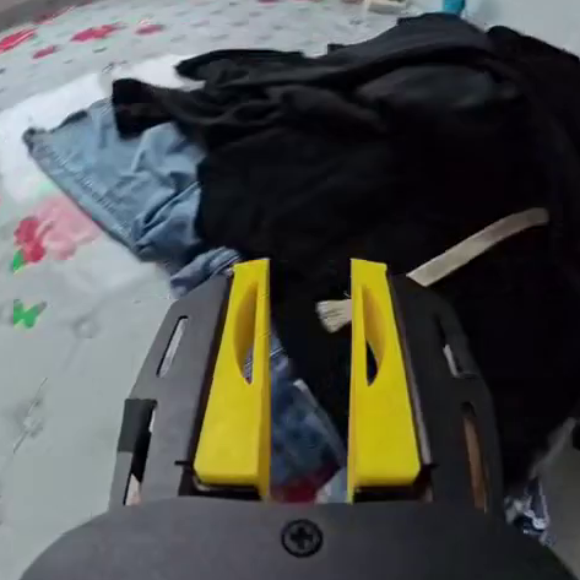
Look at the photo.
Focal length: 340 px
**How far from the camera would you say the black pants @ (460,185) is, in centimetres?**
26.9

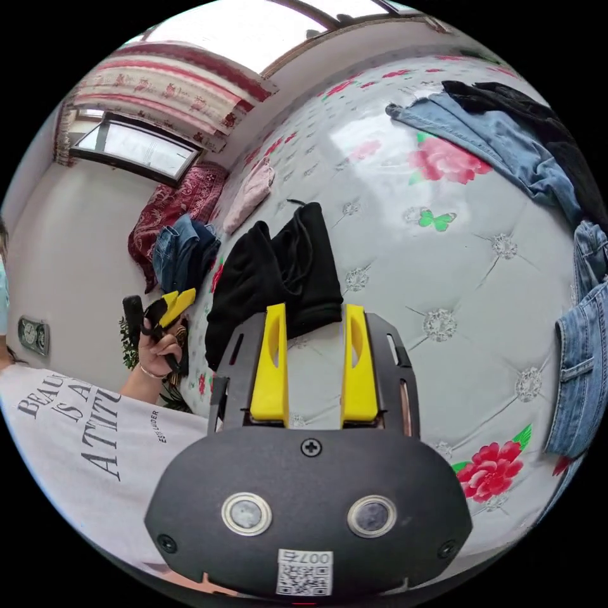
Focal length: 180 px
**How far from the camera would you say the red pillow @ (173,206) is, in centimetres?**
111.6

